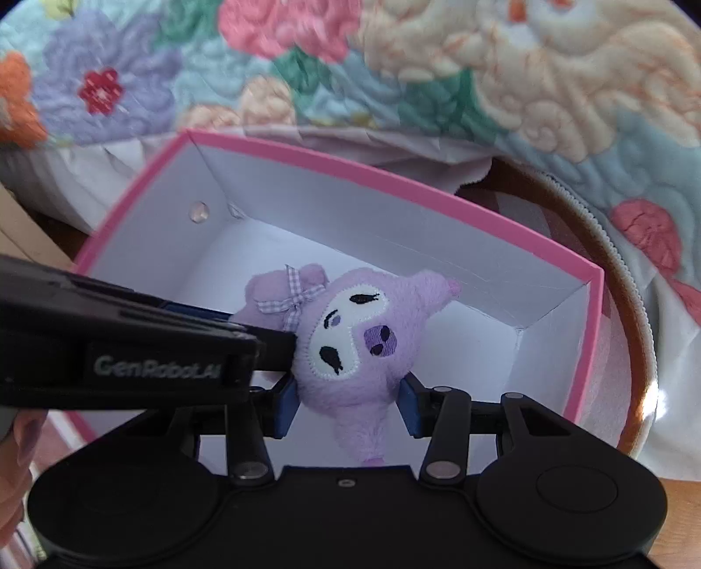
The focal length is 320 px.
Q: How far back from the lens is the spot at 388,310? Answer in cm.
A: 12.2 centimetres
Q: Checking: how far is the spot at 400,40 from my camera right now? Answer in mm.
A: 117 millimetres
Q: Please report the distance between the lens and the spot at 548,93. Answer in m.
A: 0.096 metres
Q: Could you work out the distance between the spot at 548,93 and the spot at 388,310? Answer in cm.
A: 10.8 centimetres
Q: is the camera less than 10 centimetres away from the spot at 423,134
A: No
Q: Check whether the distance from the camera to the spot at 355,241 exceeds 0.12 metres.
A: Yes
